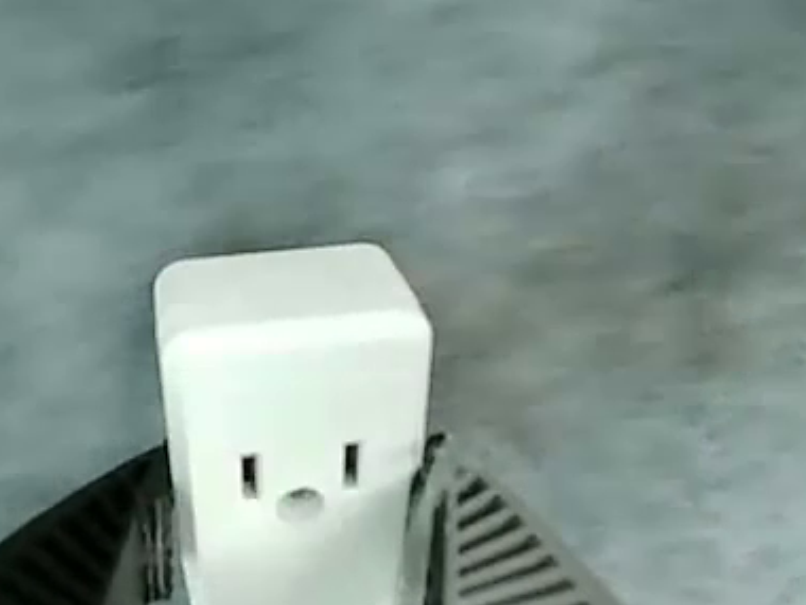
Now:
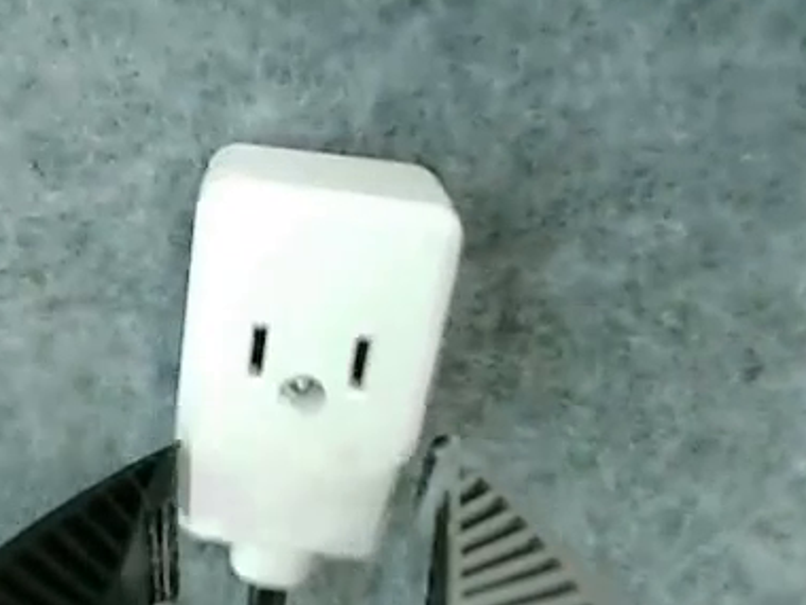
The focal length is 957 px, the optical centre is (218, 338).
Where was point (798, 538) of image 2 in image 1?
out of view
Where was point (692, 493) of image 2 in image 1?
out of view
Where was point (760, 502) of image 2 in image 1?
out of view
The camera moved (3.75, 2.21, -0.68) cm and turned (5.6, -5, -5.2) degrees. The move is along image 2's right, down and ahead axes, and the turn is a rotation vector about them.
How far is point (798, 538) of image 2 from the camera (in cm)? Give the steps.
Same point in image 1: out of view, so can't triangulate
Depth by eye ≈ 13.9 cm
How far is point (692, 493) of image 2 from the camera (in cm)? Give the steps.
Same point in image 1: out of view, so can't triangulate
Depth by eye ≈ 13.7 cm
